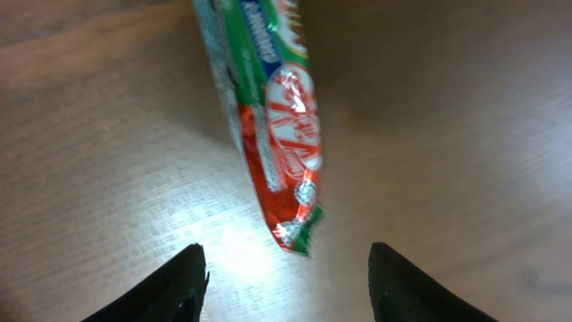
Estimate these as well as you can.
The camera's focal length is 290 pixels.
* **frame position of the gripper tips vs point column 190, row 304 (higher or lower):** higher
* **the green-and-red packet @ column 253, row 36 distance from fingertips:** 7.6 cm
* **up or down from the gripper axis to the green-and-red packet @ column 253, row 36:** up
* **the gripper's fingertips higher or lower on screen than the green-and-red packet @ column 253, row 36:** lower
